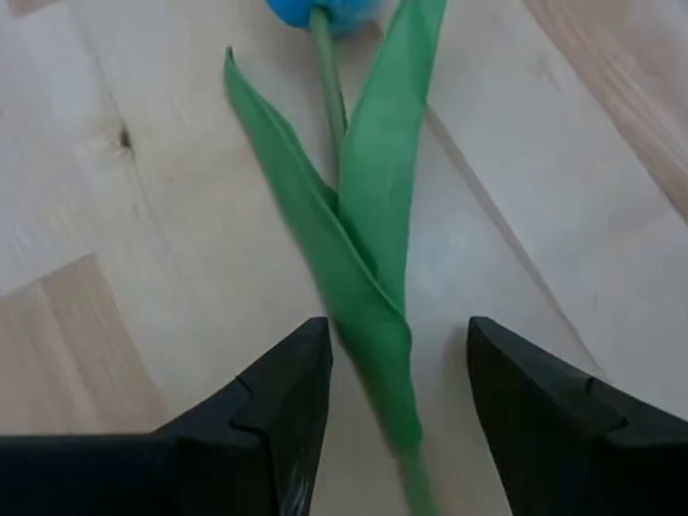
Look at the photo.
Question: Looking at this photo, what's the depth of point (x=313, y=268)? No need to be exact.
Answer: around 4 in

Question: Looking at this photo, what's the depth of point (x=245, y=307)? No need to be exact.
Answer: around 4 in

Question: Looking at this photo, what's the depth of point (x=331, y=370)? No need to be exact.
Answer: around 4 in

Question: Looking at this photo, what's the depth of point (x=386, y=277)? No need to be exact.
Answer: around 4 in

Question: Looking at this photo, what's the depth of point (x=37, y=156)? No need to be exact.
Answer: around 5 in

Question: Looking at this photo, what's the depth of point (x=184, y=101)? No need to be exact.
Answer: around 5 in

